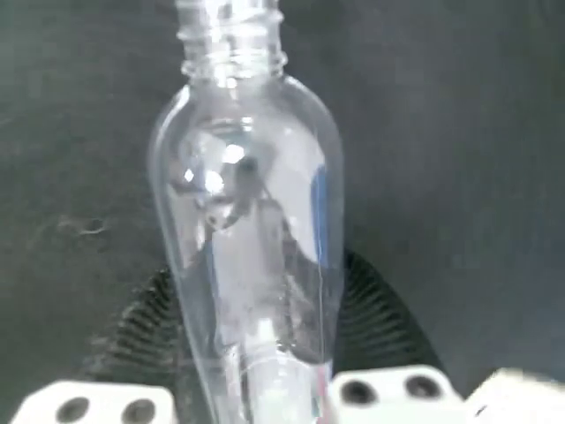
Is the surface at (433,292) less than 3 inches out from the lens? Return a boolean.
false
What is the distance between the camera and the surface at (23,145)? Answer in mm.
102
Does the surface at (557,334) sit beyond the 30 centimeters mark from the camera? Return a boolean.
false
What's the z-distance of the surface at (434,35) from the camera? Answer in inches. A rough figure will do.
4
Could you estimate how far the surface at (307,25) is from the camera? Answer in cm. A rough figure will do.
10
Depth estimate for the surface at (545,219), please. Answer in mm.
127
